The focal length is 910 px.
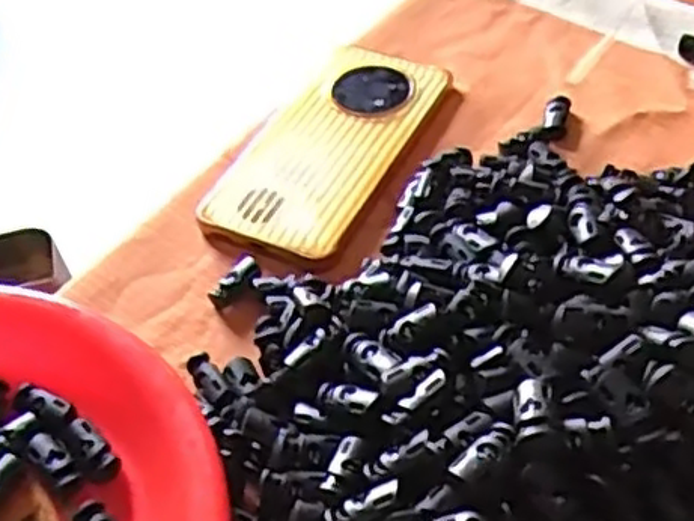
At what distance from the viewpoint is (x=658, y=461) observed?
29.5 cm

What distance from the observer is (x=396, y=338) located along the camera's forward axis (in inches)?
13.74

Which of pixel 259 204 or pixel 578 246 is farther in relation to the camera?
pixel 259 204

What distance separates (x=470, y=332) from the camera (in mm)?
346

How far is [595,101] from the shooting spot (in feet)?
1.654

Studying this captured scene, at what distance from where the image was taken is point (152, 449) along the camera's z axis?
1.175 ft

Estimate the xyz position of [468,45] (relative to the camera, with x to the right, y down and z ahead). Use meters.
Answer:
(0.075, -0.131, 0.555)

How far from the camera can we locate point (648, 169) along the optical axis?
0.464m

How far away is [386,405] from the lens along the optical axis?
32.4 cm

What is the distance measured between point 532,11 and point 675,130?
0.137 meters

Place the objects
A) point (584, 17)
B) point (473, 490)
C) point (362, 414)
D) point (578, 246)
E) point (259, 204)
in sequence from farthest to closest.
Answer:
point (584, 17) → point (259, 204) → point (578, 246) → point (362, 414) → point (473, 490)

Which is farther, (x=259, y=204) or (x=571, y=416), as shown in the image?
(x=259, y=204)

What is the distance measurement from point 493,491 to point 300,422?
0.298 ft

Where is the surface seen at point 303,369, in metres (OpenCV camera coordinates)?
(-0.017, 0.043, 0.359)

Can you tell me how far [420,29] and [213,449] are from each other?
1.074 feet

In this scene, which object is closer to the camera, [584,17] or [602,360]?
[602,360]

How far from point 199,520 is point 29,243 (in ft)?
2.986

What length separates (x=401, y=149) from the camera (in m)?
0.485

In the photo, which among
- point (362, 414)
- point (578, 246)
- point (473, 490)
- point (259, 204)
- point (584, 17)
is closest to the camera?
point (473, 490)

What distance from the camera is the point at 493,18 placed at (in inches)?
22.60

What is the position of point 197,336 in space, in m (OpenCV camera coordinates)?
(-0.067, 0.034, 0.412)

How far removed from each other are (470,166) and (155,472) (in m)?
0.217

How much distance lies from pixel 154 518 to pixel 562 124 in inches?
11.53
